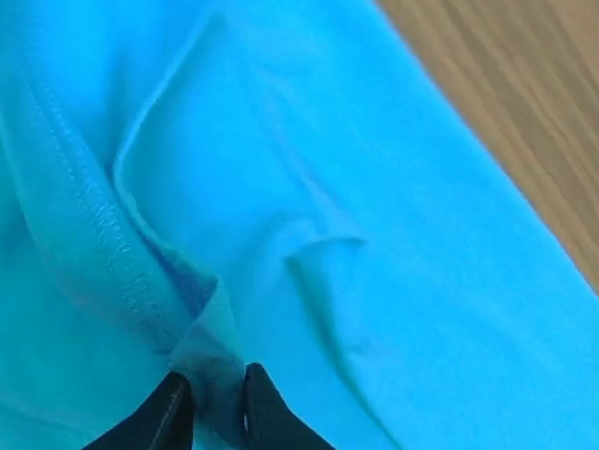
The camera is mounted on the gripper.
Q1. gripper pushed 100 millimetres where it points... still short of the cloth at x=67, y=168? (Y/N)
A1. N

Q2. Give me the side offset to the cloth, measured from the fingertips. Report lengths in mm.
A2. left 38 millimetres

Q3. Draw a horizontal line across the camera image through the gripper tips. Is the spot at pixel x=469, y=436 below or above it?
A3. below

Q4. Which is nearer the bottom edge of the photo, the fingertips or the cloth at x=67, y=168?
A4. the fingertips

